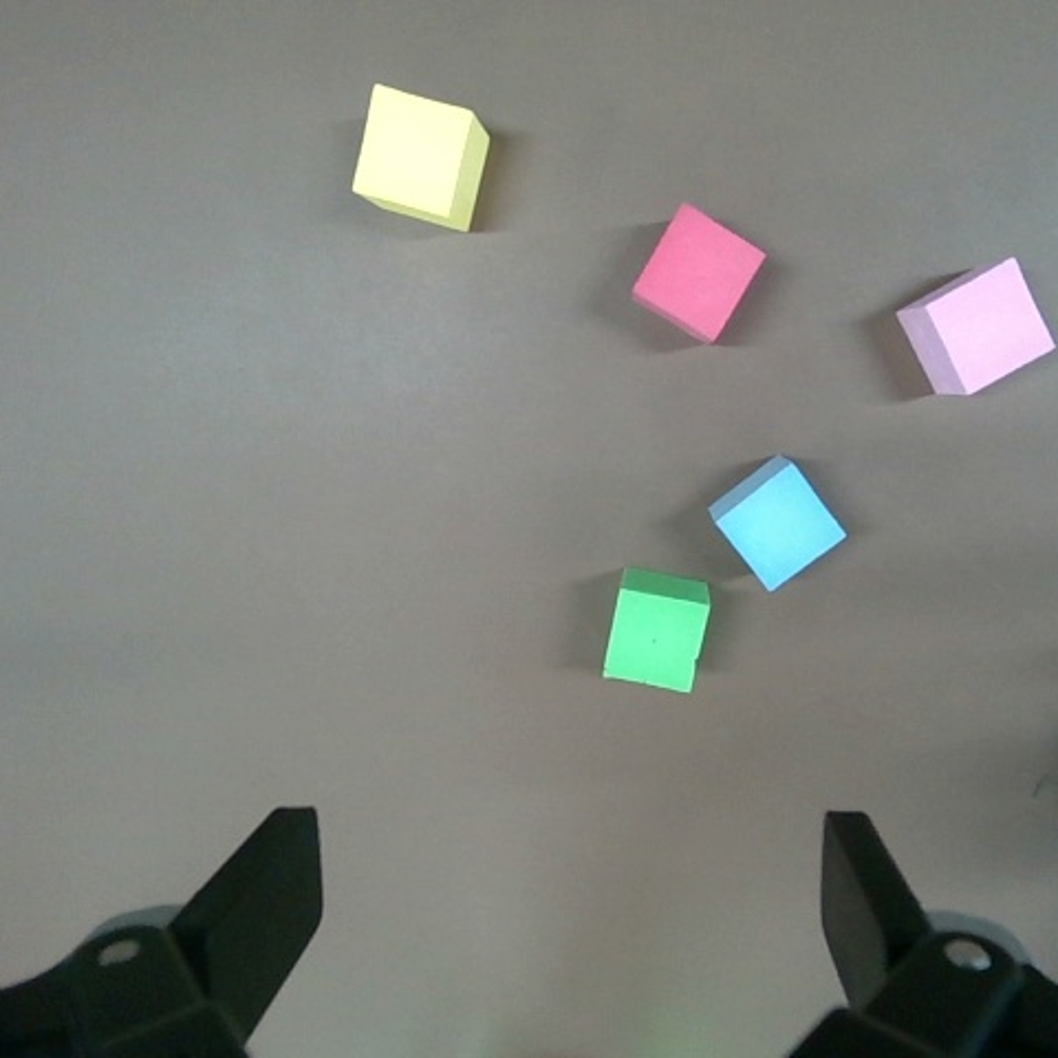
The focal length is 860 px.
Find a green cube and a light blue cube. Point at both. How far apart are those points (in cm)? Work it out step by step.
Green cube: pixel (664, 611), depth ≈ 55.4 cm
Light blue cube: pixel (772, 516), depth ≈ 54.2 cm
Difference across the image ≈ 9.1 cm
Depth difference = 55.4 − 54.2 = 1.2 cm
Total distance = √(difference across the image² + depth difference²) = √(9.1² + 1.2²) = 9.2 cm
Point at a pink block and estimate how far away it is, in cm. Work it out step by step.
Pixel: (697, 274)
Edges: (669, 321), (724, 228)
Apparent size = √((724 − 669)² + (321 − 228)²) = 108 px
True size ≈ 6.3 cm
Distance = focal length × true size / apparent size = 860 × 6.3 / 108 = 50.2 cm
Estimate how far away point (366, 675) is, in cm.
63.2
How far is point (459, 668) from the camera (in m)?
0.629
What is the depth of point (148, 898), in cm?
67.0
